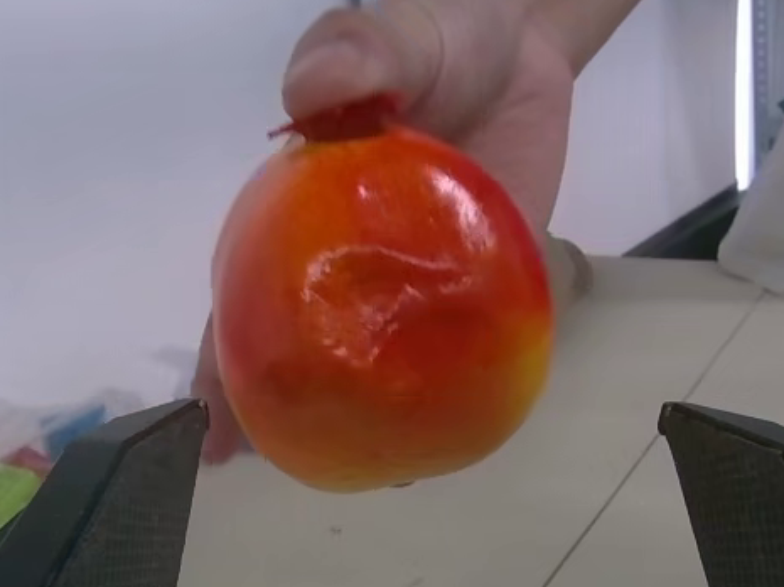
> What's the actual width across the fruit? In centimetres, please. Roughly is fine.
5
